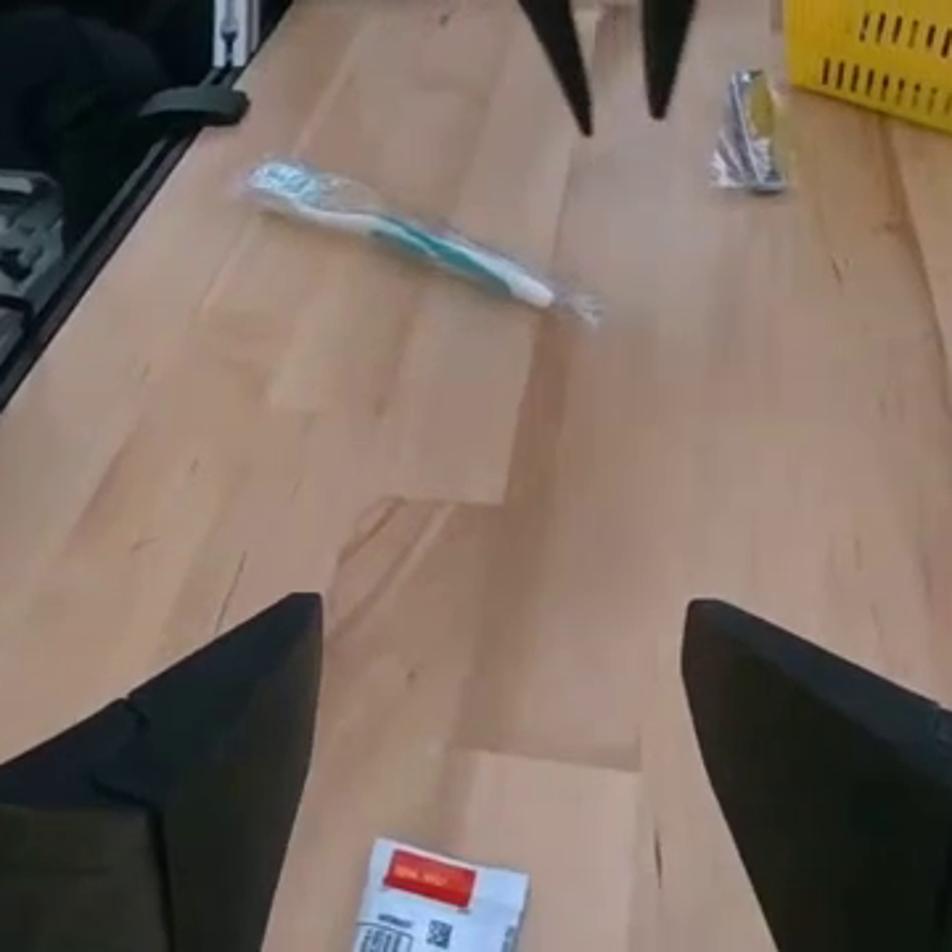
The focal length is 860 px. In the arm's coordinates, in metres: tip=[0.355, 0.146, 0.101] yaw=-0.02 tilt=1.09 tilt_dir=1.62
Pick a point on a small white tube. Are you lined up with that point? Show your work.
Small white tube: at (442, 903)
Going straight down, the gripper lands at: (549, 895)
Offset right in the picture ≈ -0.023 m
Offset up in the picture ≈ -0.002 m
Picture right, in the arm's axes = (cos(yaw), sin(yaw)) = (cos(-0.02), sin(-0.02)) = (1.000, -0.020)
Picture up, in the arm's axes = (-sin(yaw), cos(yaw)) = (0.020, 1.000)
Move = offset right × picture right + offset up × picture up = -0.023 × (1.000, -0.020) + (-0.002) × (0.020, 1.000) = (-0.023, -0.002) m
Goal = tip + move = (0.355, 0.146) + (-0.023, -0.002) = (0.332, 0.144) m
Distance to move = √((-0.023)² + (-0.002)²) = 0.023 m
Lined up (within 0.02 m)? 0.023 ≥ 0.02, so no
